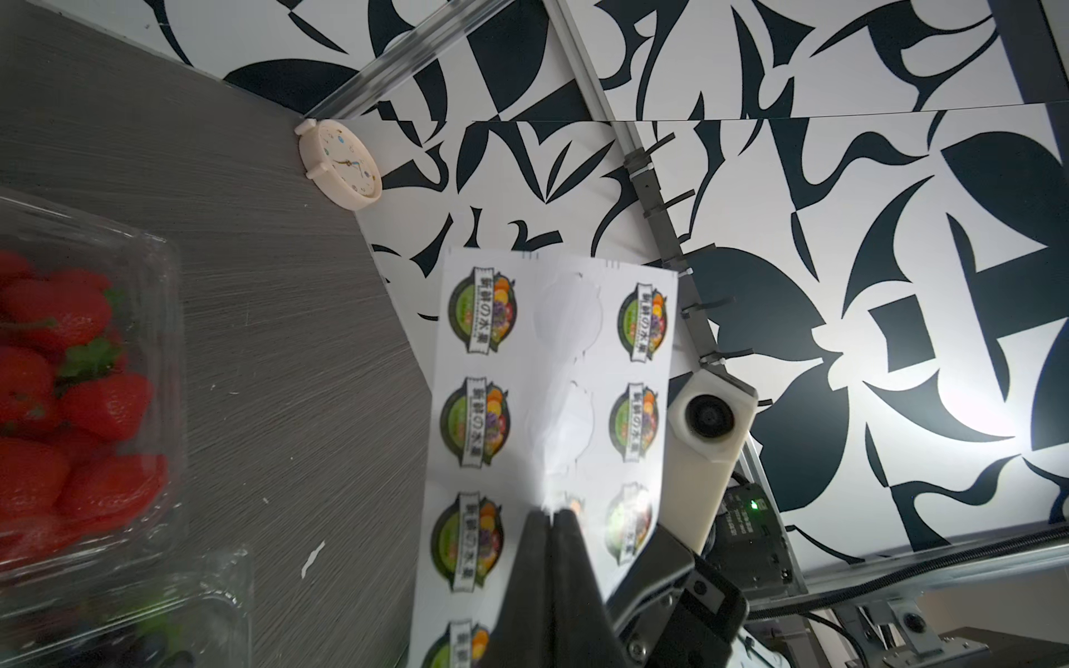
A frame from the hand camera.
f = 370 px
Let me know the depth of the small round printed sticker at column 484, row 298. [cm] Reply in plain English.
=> 9.5 cm, roughly.
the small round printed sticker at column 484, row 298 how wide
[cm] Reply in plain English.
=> Around 1.8 cm across.
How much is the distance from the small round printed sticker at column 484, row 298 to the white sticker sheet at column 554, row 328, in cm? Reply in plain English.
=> About 1.9 cm apart.
